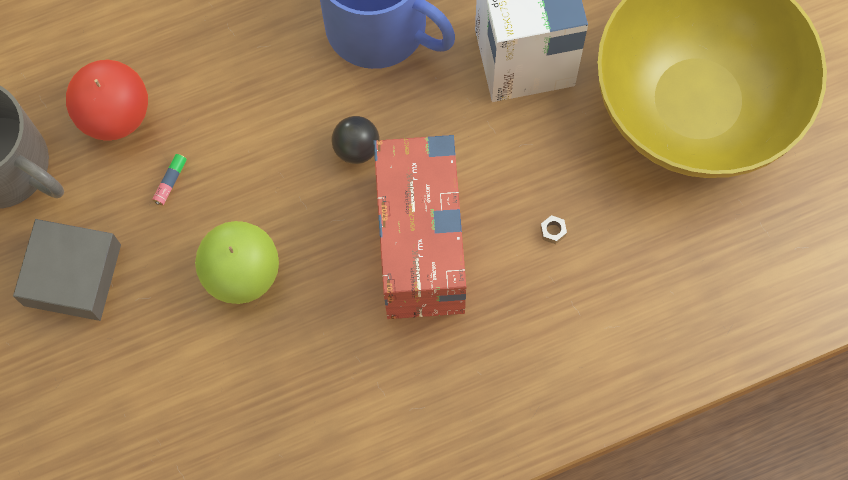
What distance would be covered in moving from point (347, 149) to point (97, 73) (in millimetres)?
211

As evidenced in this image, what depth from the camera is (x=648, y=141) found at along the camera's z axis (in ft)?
4.024

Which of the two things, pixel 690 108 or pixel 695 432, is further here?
pixel 695 432

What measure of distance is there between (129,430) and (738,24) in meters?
0.603

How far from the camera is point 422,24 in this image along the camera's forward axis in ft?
4.103

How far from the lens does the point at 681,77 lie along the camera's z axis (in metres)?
1.257

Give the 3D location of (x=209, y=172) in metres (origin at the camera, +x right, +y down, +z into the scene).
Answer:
(-0.179, -0.056, 1.242)

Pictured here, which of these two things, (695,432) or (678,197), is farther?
(695,432)

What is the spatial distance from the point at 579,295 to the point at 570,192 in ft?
0.290

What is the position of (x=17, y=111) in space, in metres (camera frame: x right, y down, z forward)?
(-0.334, -0.105, 1.220)

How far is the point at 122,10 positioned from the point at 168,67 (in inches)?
2.70

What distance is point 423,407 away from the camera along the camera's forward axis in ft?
3.875

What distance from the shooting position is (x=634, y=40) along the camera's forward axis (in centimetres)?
124.5

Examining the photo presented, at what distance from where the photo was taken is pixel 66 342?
1.200 metres

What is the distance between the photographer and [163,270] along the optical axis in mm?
1217

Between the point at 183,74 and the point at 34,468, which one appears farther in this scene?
the point at 183,74

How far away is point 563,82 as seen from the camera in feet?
4.089
